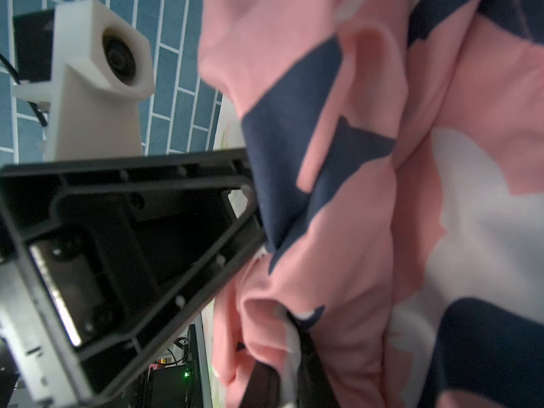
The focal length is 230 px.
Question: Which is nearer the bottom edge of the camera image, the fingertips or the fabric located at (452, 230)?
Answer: the fingertips

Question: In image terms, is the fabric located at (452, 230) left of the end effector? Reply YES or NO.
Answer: NO

